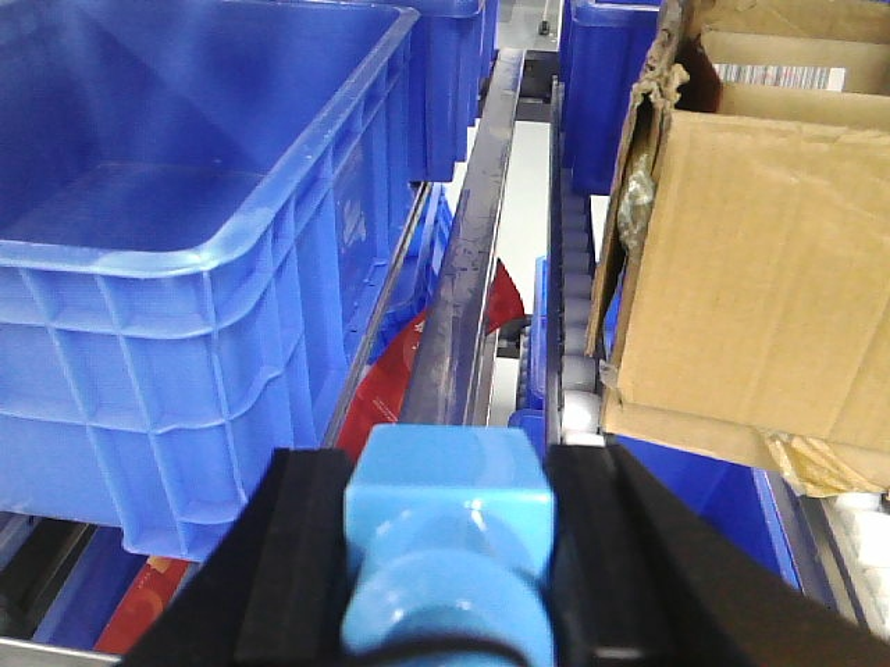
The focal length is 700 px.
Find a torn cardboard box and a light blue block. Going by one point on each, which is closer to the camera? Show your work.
Torn cardboard box: at (753, 266), depth ≈ 29.6 cm
Light blue block: at (441, 488), depth ≈ 9.4 cm
Compare the depths: 9.4 < 29.6
Closer to the camera: light blue block
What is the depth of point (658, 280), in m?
0.309
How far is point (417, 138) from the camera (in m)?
0.595
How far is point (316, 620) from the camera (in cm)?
7.4
